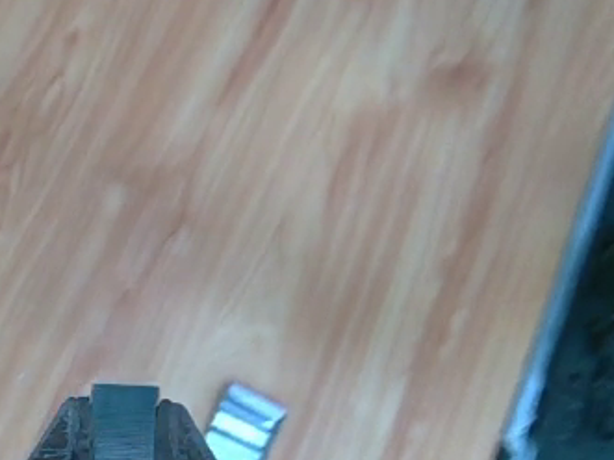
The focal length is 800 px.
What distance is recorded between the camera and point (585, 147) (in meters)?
0.631

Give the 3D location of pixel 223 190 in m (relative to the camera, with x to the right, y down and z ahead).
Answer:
(-0.057, -0.026, 0.540)

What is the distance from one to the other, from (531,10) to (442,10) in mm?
69

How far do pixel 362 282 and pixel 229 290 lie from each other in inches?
3.56

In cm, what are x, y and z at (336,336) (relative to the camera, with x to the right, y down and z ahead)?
(1.8, 7.0, 53.4)

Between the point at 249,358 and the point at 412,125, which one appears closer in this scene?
the point at 249,358

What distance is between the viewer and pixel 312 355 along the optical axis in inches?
20.68

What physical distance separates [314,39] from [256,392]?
25.2 cm

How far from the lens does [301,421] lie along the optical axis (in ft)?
1.673

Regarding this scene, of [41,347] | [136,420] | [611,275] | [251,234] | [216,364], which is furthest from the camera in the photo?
[611,275]

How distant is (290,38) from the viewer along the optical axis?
1.931ft

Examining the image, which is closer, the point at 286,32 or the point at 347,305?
the point at 347,305

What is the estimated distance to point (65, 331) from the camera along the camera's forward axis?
48.1cm

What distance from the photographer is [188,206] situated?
52.9 cm

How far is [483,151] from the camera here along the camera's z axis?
0.607m

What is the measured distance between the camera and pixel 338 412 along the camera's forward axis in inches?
20.45

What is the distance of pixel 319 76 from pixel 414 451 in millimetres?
262

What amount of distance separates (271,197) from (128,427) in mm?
426

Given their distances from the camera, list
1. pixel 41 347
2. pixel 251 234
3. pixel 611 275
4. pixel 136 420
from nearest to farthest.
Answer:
pixel 136 420 < pixel 41 347 < pixel 251 234 < pixel 611 275

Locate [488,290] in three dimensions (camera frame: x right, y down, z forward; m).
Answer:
(0.118, 0.042, 0.576)

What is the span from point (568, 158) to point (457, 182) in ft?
0.286

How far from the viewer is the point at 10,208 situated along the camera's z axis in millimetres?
493
